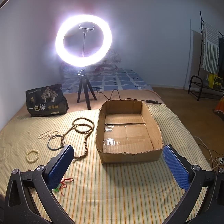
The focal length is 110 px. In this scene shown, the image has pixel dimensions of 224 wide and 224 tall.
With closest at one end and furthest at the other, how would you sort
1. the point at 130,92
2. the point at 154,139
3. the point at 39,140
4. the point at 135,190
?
the point at 135,190, the point at 154,139, the point at 39,140, the point at 130,92

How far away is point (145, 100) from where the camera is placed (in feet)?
1.950

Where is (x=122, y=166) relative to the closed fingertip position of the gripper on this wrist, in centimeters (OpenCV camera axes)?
(1.8, 10.4, 12.6)

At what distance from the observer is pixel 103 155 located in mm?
230

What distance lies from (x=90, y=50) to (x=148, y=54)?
145.9 centimetres

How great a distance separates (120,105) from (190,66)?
2.044 metres

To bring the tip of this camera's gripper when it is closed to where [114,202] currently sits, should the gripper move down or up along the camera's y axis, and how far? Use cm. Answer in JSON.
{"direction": "down", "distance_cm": 15.9}

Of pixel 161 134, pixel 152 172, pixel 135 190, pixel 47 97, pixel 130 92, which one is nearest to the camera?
pixel 135 190

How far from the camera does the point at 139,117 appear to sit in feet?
1.424

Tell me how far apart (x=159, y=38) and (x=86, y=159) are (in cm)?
194.0

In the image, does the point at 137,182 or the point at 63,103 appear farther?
the point at 63,103

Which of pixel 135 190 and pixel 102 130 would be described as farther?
pixel 102 130

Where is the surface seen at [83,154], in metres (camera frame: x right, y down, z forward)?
(-0.087, 0.125, 0.293)

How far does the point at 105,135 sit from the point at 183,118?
102.1 centimetres

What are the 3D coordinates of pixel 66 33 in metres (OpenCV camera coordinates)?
(-0.208, -0.350, 0.349)

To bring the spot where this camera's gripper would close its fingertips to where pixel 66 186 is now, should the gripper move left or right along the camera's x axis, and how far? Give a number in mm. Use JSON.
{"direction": "left", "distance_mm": 126}

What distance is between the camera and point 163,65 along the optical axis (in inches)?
62.89

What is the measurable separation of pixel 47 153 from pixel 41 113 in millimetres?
260

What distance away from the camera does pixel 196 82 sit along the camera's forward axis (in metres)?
1.508

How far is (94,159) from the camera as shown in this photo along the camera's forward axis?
0.905 ft

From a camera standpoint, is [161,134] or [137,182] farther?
[161,134]

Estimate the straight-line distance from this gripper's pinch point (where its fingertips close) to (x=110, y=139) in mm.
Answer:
214

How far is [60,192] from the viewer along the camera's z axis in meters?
0.182

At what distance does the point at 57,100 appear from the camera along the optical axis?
45.4 centimetres

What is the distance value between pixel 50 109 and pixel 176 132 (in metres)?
0.565

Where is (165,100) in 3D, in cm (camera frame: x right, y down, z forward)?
(74.9, -16.2, 134.5)

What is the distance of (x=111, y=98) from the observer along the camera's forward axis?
623 millimetres
